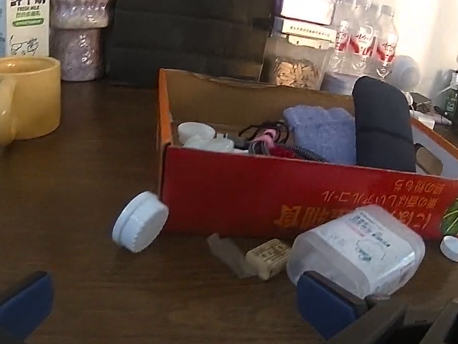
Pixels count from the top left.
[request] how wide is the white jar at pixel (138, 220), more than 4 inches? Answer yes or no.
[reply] no
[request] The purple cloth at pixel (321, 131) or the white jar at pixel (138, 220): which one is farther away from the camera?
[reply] the purple cloth
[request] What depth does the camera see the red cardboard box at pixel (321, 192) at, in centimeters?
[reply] ~26.5 centimeters
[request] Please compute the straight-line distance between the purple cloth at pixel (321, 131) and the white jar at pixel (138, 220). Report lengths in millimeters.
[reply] ~222 millimeters
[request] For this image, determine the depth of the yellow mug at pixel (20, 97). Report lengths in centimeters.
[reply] ~36.8 centimeters
